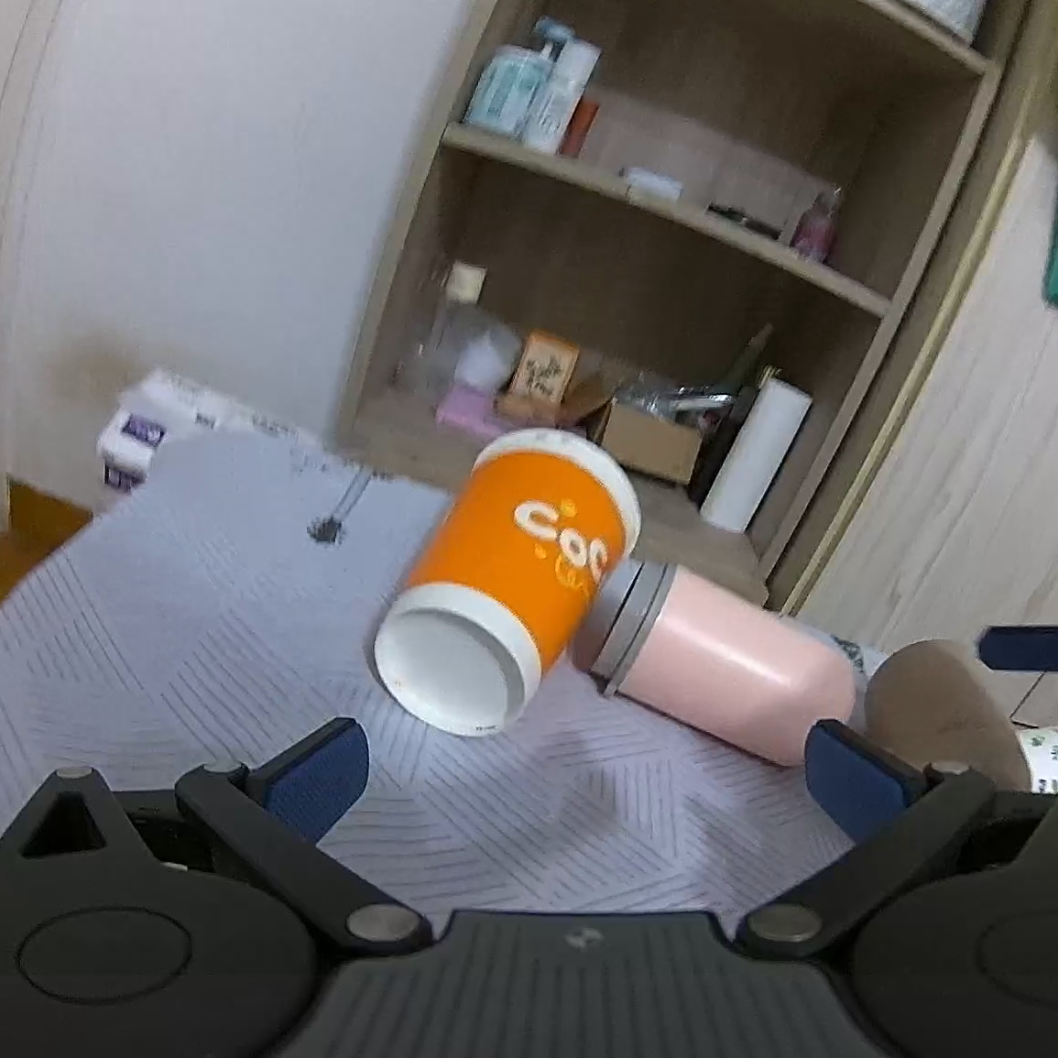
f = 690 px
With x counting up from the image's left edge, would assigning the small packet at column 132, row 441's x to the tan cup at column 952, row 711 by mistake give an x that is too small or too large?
too small
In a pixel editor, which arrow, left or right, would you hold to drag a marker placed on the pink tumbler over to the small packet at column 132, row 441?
left
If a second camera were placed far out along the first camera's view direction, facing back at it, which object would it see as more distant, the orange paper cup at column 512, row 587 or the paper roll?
the orange paper cup
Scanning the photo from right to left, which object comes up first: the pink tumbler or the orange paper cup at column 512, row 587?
the pink tumbler
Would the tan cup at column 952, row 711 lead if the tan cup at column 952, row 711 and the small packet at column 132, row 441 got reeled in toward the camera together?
yes
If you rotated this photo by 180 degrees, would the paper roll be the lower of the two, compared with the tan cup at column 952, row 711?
yes
